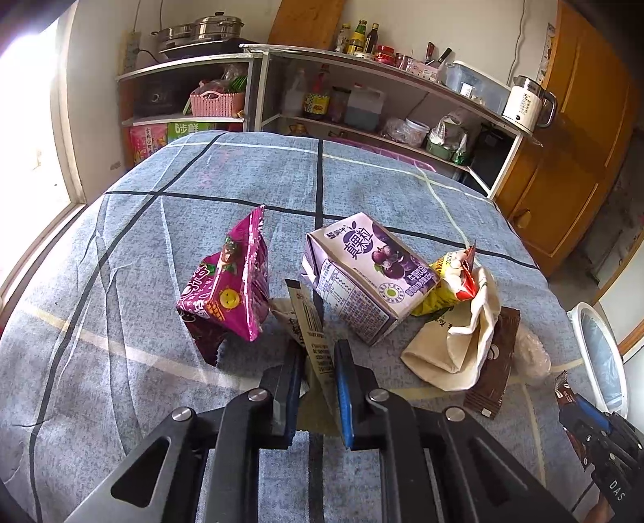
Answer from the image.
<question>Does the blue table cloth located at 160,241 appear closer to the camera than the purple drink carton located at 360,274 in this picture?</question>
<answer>No</answer>
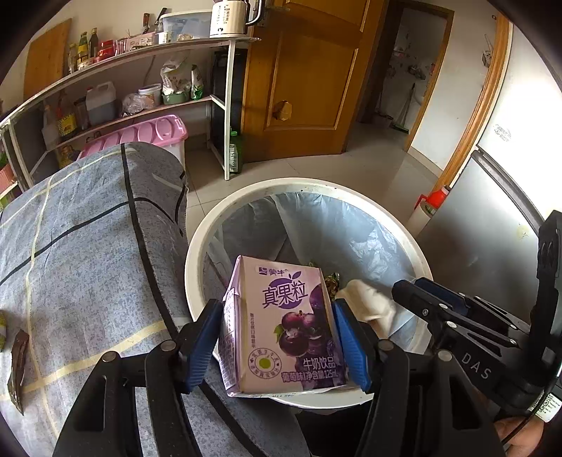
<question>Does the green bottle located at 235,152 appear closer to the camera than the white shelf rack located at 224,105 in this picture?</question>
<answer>No</answer>
